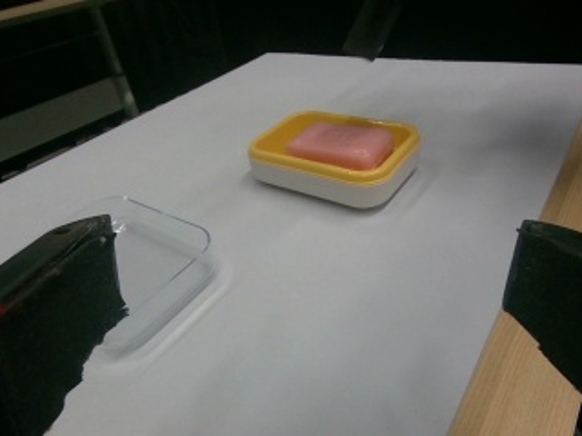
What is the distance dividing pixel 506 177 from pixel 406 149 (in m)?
0.088

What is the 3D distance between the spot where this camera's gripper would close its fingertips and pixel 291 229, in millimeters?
186

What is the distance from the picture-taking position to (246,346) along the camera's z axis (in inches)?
8.70

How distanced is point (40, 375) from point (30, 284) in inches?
0.59

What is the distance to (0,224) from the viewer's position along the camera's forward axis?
36.6cm

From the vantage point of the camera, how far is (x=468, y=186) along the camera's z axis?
0.317 m

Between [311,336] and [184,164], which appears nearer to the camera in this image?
[311,336]

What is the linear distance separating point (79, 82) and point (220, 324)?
1.877m

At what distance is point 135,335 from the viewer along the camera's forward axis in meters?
0.232

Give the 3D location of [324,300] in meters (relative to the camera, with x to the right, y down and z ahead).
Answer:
(0.020, 0.050, 0.241)

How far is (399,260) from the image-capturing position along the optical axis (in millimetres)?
260

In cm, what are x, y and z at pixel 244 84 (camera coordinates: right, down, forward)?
(-7.2, -20.6, 60.7)

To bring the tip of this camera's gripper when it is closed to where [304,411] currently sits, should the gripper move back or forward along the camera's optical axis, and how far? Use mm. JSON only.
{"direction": "forward", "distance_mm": 73}

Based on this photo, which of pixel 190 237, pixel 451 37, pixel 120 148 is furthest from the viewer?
pixel 451 37

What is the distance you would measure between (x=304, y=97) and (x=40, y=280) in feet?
1.623

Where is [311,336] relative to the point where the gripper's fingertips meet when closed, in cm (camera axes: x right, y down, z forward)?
(0.7, 5.9, 10.7)

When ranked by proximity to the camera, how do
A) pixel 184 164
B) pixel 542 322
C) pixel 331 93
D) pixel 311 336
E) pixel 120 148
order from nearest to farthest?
pixel 542 322 < pixel 311 336 < pixel 184 164 < pixel 120 148 < pixel 331 93

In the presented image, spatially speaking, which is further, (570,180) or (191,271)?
(570,180)

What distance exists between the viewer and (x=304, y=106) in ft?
1.638

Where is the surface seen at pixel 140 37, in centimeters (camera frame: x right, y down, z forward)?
(-70.1, -84.6, 180.9)

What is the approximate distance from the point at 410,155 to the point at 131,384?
0.245 metres

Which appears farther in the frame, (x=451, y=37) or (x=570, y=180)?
(x=451, y=37)

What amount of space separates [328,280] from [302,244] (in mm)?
41

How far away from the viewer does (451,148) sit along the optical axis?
36.8 cm

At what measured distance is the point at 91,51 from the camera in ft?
5.647

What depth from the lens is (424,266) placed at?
25.4 cm

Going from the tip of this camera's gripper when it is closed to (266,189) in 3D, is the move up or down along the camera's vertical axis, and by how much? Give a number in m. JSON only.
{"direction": "up", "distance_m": 0.033}
